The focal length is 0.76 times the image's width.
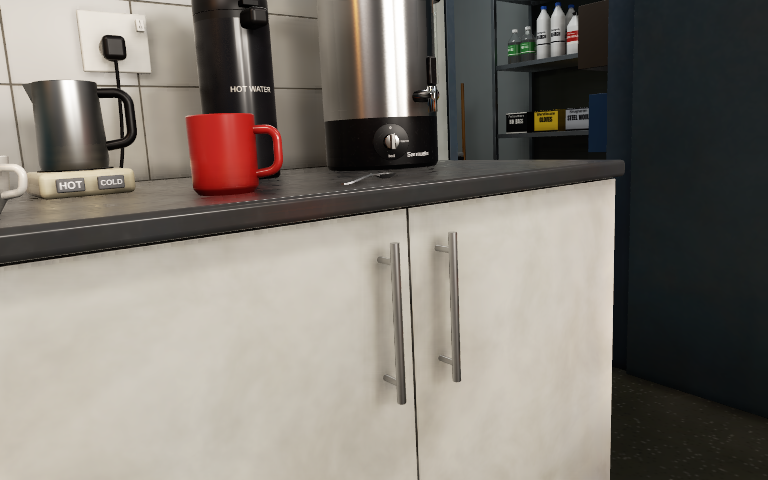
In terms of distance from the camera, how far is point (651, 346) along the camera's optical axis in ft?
7.209

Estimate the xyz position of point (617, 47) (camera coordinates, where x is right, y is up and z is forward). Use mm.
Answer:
(866, 714, 2187)

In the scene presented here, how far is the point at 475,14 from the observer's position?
4.048 metres

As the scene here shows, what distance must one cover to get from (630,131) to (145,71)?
1.752m

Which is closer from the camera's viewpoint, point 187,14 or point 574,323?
point 574,323

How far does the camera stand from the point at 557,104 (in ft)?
11.935

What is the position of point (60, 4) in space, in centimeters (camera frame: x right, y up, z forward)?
(-55.1, 40.1, 100.5)

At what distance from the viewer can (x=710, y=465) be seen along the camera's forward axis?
167.3 centimetres

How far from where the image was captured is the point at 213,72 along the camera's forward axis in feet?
3.118

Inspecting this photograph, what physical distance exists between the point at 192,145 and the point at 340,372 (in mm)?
329

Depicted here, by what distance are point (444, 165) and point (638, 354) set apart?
59.12 inches

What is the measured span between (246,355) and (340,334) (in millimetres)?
125

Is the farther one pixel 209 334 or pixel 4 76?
pixel 4 76

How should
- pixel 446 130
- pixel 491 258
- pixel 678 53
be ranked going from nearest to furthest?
pixel 491 258
pixel 446 130
pixel 678 53

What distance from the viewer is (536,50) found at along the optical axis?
3.459m

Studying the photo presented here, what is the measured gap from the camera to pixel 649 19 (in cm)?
203.3

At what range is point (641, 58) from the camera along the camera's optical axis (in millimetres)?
2075

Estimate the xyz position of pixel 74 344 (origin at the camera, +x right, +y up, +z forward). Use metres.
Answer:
(-0.286, -0.097, 0.545)

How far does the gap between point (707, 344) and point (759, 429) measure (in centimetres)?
30.1

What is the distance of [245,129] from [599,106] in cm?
201.3

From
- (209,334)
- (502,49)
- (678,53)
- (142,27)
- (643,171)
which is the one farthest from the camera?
(502,49)

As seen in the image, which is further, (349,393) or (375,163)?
(375,163)

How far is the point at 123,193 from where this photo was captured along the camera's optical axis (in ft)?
2.682
